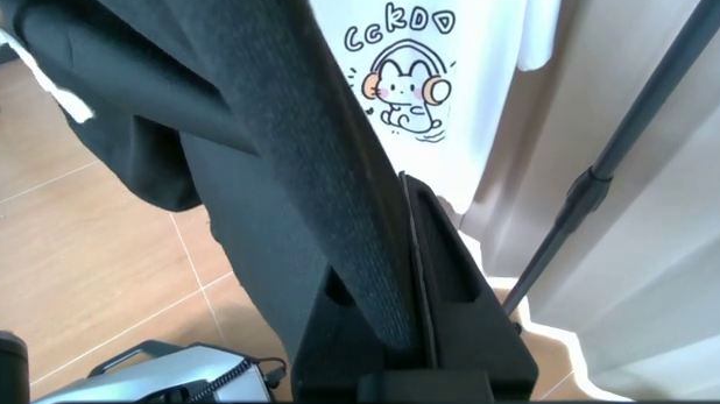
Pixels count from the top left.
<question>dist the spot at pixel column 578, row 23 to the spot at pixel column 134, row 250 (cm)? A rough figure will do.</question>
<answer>143 cm or so.</answer>
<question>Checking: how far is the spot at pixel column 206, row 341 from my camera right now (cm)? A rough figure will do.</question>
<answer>The depth is 113 cm.</answer>
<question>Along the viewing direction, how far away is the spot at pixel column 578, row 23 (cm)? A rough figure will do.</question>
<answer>I'd say 54 cm.</answer>
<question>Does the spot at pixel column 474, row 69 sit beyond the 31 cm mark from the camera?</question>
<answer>yes</answer>
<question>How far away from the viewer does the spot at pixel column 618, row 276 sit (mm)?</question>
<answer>794 mm or so.</answer>
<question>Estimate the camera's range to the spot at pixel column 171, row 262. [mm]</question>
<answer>Somewhere near 1290 mm.</answer>
